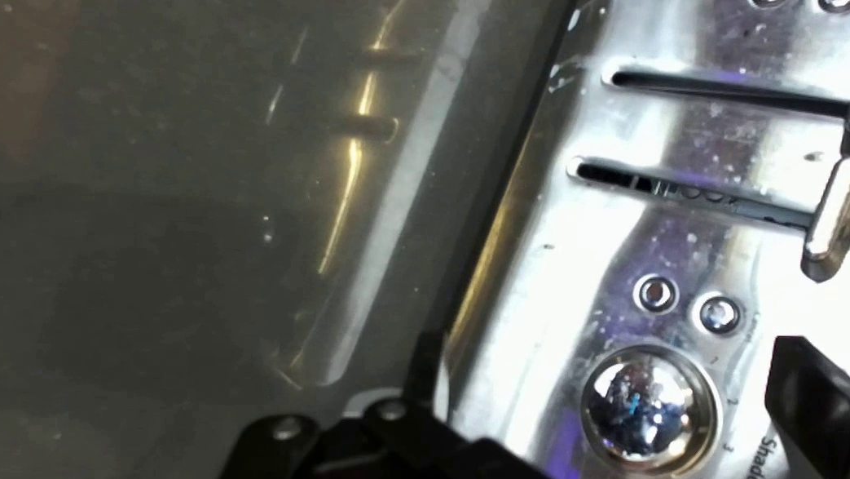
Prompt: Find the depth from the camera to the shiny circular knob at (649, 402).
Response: It's about 17.2 centimeters away.

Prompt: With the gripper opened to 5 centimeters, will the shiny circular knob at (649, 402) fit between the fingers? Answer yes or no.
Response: yes

